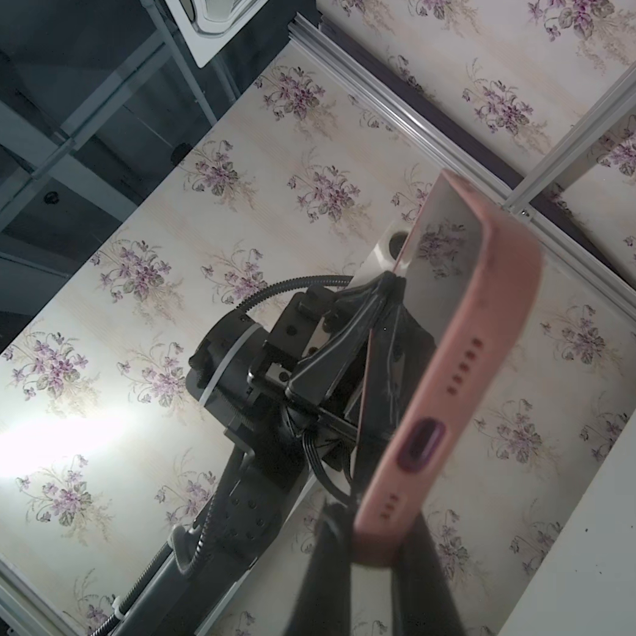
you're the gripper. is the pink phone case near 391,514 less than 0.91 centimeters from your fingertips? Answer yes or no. no
